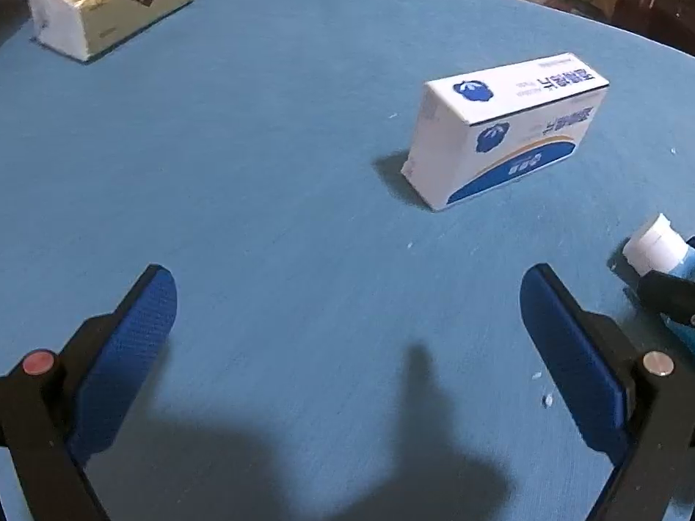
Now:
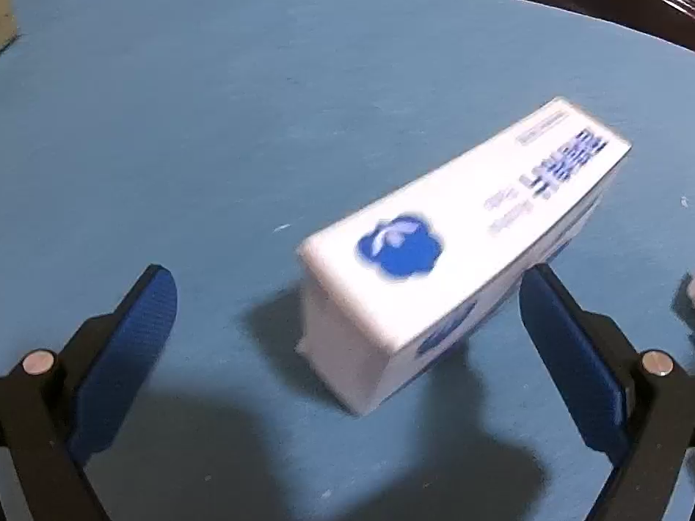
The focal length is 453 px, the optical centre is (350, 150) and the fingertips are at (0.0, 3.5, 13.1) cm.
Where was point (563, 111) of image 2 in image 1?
[570, 59]
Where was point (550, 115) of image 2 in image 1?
[561, 59]
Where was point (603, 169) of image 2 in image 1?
[588, 87]
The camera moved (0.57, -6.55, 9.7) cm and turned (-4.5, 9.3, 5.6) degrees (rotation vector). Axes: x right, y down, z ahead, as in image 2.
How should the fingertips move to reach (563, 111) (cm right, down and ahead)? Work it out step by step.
Same point in image 1: (570, 59)
Lens distortion: too large to triangulate
Depth ~ 13.4 cm
Right of the camera ~ 6.9 cm
Down from the camera ~ -1.3 cm
Offset = (right, down, depth) - fingertips = (6.9, -1.3, 13.4) - (0.0, 3.5, 13.1) = (6.9, -4.8, 0.3) cm
Between the fingers? no
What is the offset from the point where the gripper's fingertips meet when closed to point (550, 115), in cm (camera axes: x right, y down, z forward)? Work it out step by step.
Same point in image 1: (561, 59)
Lens distortion: too large to triangulate
Depth ~ 13.2 cm
Right of the camera ~ 6.3 cm
Down from the camera ~ -1.1 cm
Offset = (right, down, depth) - fingertips = (6.3, -1.1, 13.2) - (0.0, 3.5, 13.1) = (6.3, -4.6, 0.1) cm
Between the fingers? no
